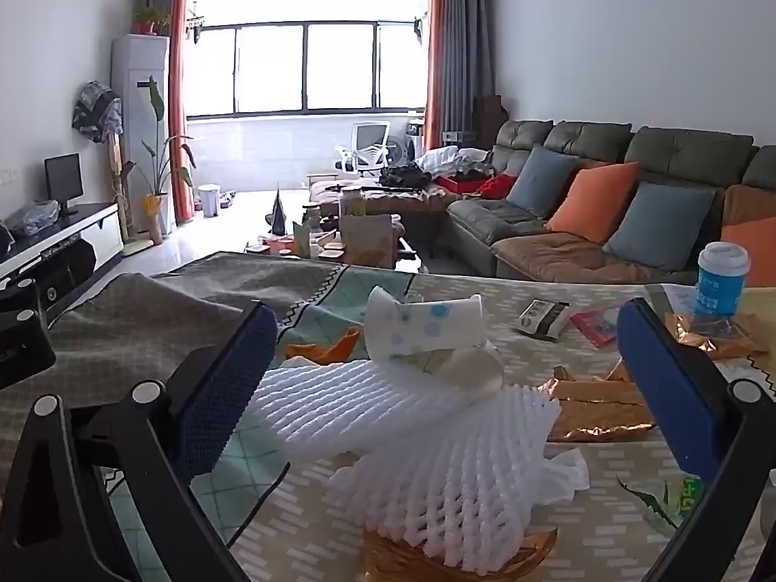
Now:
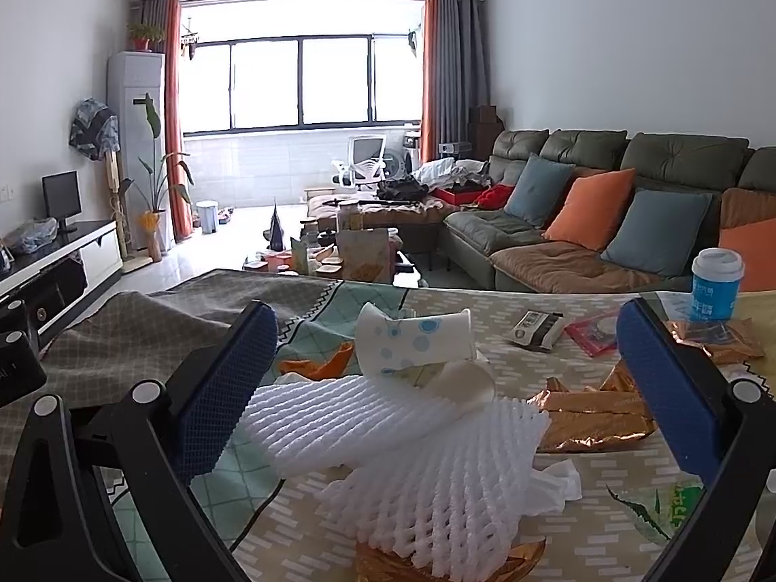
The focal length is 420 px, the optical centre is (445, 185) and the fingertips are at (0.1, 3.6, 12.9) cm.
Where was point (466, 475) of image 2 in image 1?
[478, 463]
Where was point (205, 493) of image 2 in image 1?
[209, 480]
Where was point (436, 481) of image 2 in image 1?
[447, 469]
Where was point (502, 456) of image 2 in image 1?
[515, 444]
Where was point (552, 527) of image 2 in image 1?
[561, 517]
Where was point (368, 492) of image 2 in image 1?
[378, 480]
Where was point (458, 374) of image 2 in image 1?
[468, 361]
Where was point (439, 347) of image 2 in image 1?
[449, 333]
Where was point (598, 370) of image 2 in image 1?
[605, 361]
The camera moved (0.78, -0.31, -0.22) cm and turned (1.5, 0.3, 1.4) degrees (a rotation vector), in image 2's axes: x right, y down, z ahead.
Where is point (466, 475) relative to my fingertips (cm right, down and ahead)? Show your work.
In image 1: (478, 463)
Lens distortion: too large to triangulate
Estimated depth: about 15.5 cm
Right of the camera: about 1.0 cm
Down from the camera: about 13.0 cm
Offset = (right, down, depth) - fingertips = (1.0, 13.0, 15.5) - (0.1, 3.6, 12.9) = (0.9, 9.4, 2.6) cm
Between the fingers? no
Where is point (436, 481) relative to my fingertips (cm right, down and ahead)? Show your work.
In image 1: (447, 469)
Lens distortion: too large to triangulate
Estimated depth: about 15.6 cm
Right of the camera: about -0.4 cm
Down from the camera: about 13.5 cm
Offset = (right, down, depth) - fingertips = (-0.4, 13.5, 15.6) - (0.1, 3.6, 12.9) = (-0.5, 9.9, 2.7) cm
Between the fingers? no
